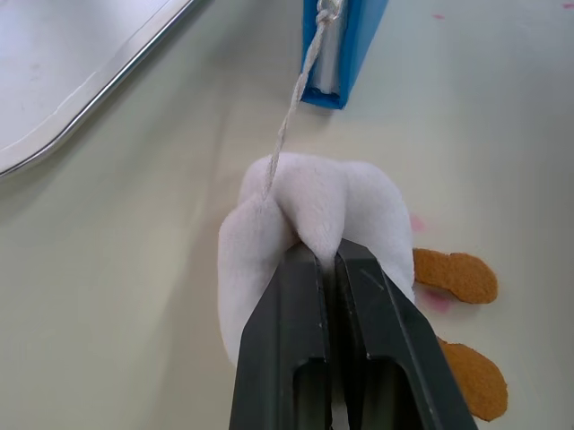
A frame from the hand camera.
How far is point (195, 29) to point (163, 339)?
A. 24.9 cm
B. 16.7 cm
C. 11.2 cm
B.
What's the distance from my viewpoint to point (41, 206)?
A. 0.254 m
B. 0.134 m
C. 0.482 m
B.
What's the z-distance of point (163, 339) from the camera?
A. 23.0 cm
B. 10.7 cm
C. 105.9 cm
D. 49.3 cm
B.
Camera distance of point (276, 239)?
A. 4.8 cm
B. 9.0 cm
B.
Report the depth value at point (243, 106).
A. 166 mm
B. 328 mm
A.
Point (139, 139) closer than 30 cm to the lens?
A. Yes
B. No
A.
